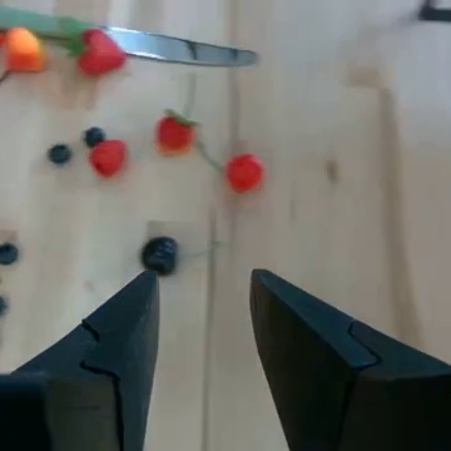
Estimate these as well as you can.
To shove the red strawberry @ column 108, row 154 toward the middle of the image, which side of it do you press on, right or left?

left

If the camera turned toward the red strawberry @ column 108, row 154 and badly overshot, from which edge of the view would the red strawberry @ column 108, row 154 leave, left or right?

right

